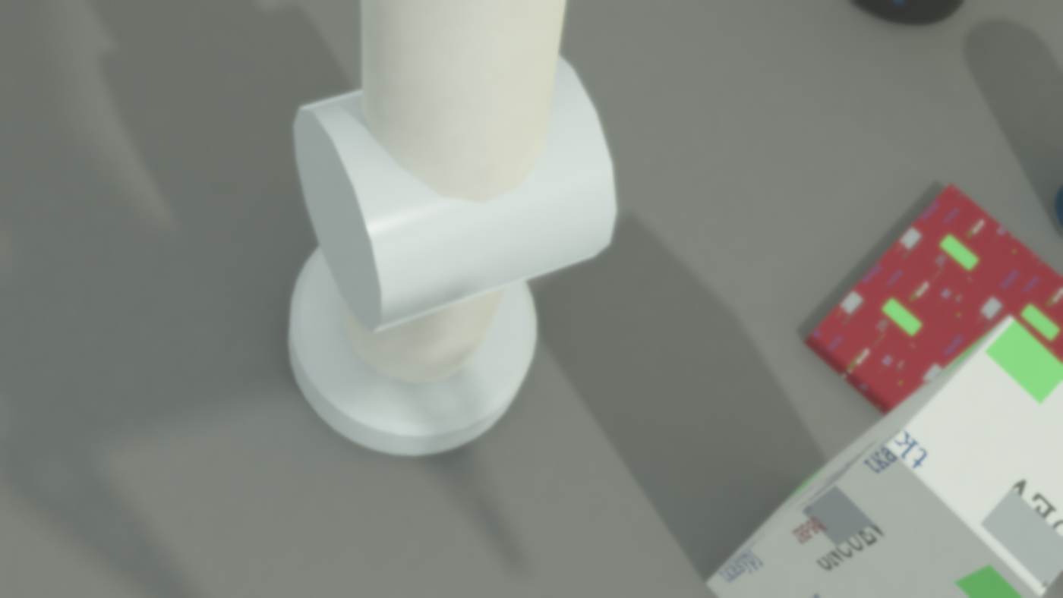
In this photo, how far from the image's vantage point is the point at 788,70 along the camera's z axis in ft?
2.498

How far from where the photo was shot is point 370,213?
46.1cm

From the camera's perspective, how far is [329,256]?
0.530 meters

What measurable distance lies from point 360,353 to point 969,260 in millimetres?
324

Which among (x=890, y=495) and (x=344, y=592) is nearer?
(x=890, y=495)

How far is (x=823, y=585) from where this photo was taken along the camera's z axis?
1.793ft

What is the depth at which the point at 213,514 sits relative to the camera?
0.604 m

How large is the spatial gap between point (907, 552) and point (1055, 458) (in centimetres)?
6.0

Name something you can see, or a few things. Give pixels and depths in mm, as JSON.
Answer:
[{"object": "box", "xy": [930, 493], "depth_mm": 451}]

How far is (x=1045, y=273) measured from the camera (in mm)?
725

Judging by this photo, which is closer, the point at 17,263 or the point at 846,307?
the point at 17,263

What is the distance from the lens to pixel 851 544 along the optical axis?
510 millimetres

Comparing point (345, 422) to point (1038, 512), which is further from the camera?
point (345, 422)

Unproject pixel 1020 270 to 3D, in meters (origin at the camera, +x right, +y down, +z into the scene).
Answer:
(0.254, -0.015, 0.723)

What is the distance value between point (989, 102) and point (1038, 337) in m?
0.147

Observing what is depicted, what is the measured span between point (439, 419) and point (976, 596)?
9.37 inches

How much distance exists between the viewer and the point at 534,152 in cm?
47.4

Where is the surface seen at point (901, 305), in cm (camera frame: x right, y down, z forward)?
(18.6, 0.3, 70.1)
